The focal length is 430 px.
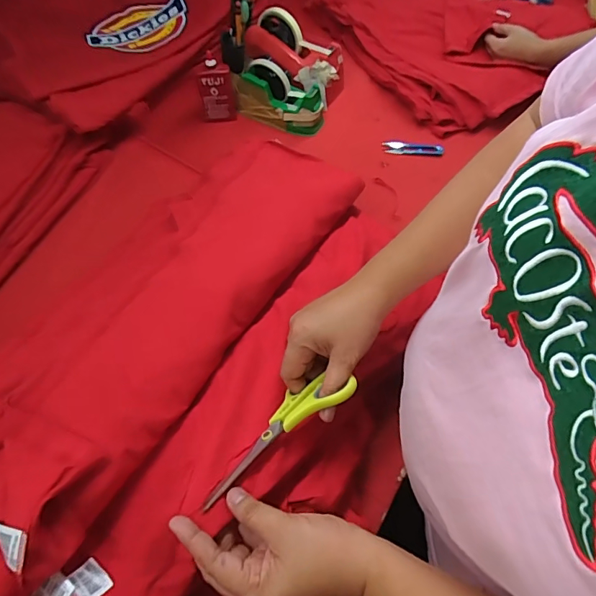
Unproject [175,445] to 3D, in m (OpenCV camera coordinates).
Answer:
(-0.121, 0.147, 0.437)

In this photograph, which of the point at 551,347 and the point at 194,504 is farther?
the point at 194,504

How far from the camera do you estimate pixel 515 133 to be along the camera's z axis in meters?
0.398

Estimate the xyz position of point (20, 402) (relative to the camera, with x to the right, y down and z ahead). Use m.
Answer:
(-0.263, 0.099, 0.422)

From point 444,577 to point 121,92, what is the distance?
0.777m

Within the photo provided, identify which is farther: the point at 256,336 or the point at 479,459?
the point at 256,336

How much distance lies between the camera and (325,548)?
1.091ft

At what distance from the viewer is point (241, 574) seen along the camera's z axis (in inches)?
13.06

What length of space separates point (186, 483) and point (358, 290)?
238mm

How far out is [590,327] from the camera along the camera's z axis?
0.656ft

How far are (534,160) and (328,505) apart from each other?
360 mm

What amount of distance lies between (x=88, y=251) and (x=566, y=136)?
1.871 ft

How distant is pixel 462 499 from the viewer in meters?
0.283

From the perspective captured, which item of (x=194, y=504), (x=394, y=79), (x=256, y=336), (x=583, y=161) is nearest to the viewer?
(x=583, y=161)

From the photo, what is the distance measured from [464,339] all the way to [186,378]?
0.939 feet

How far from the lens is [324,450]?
18.53 inches

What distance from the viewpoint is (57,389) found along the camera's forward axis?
43.1cm

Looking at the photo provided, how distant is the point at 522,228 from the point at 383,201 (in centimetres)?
46.7

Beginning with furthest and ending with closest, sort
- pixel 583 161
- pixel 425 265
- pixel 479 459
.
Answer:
pixel 425 265 > pixel 479 459 > pixel 583 161

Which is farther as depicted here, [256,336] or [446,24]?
[446,24]

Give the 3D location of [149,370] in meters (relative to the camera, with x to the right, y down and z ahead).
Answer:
(-0.149, 0.072, 0.440)

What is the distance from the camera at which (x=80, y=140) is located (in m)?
0.669

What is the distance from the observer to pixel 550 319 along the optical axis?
21.7cm
